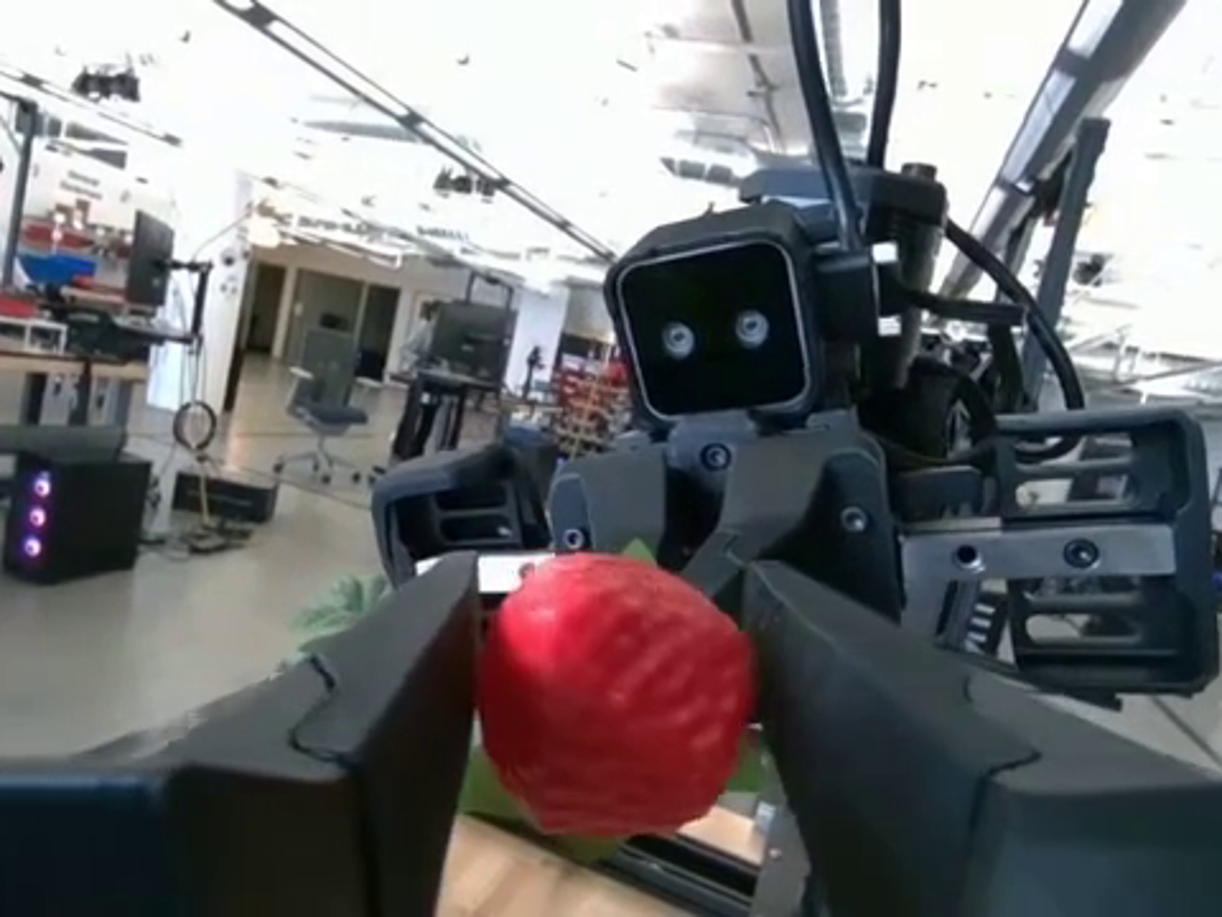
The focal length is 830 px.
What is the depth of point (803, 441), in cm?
18.0
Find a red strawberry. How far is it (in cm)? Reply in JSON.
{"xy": [617, 666], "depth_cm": 9.4}
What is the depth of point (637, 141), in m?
5.188
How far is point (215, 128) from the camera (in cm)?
515.0
